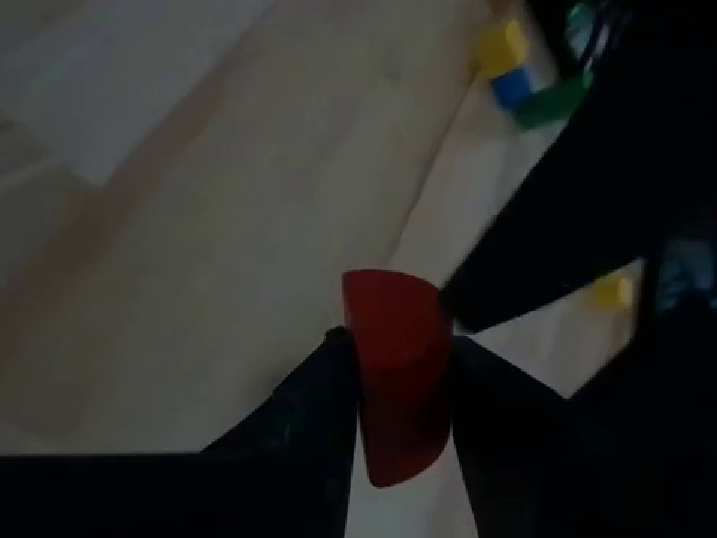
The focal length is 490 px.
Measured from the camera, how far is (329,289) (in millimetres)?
256

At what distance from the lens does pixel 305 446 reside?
0.198 ft

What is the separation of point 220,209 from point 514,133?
296 millimetres

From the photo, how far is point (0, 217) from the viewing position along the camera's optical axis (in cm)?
16.1

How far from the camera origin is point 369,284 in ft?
0.34

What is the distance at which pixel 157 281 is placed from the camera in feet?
0.64

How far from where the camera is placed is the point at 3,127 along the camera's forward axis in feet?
0.54

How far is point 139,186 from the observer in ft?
0.64

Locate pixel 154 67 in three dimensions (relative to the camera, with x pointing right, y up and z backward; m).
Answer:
(-0.086, 0.084, -0.203)

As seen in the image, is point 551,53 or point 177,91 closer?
point 177,91

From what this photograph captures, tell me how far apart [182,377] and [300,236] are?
0.292 ft

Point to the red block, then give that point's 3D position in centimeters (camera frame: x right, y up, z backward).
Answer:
(393, 371), at (0.6, -1.9, -8.8)

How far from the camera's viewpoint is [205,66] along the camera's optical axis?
22.0cm

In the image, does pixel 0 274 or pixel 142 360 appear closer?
pixel 0 274

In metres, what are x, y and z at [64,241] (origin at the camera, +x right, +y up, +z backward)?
(-0.105, 0.010, -0.173)

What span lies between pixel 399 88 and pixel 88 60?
188 mm

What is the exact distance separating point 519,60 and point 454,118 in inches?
2.92

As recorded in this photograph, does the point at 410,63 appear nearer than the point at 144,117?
No
